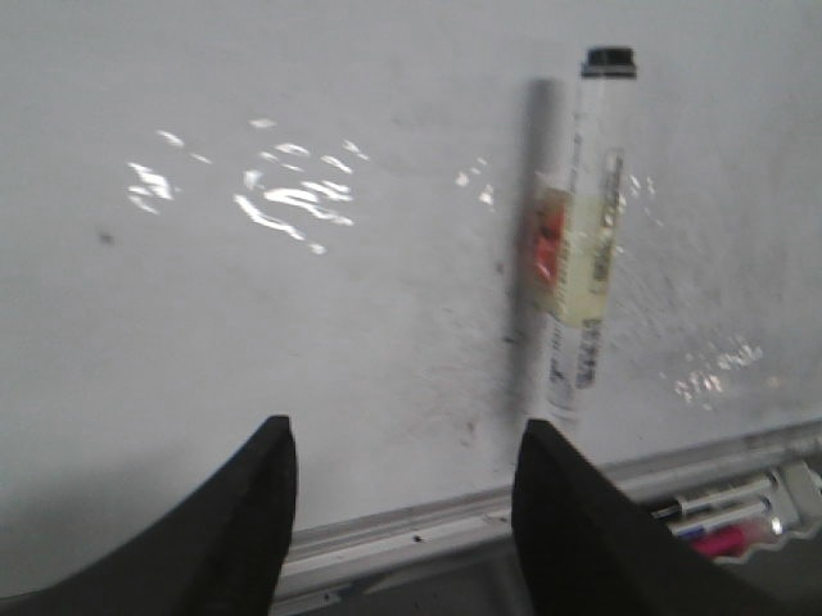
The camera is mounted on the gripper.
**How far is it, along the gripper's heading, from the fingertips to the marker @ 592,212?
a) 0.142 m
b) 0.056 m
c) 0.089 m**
c)

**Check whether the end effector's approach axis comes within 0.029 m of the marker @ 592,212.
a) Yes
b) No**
b)

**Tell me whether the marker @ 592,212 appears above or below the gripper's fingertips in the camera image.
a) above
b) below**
a)

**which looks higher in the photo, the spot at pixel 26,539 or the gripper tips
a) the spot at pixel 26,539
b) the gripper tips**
b)

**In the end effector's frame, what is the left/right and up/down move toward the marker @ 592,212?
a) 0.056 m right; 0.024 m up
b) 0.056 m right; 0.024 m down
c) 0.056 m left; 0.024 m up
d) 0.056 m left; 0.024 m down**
a)

